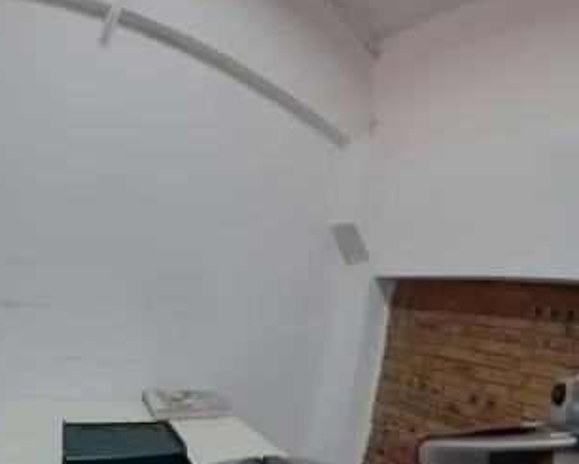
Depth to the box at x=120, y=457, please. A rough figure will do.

0.33 m.

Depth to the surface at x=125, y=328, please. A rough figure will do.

0.76 m.

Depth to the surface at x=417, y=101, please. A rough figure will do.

1.59 m.

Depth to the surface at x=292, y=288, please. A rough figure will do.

1.24 m.

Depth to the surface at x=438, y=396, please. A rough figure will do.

1.09 m.

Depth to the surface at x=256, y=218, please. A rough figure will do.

1.17 m.

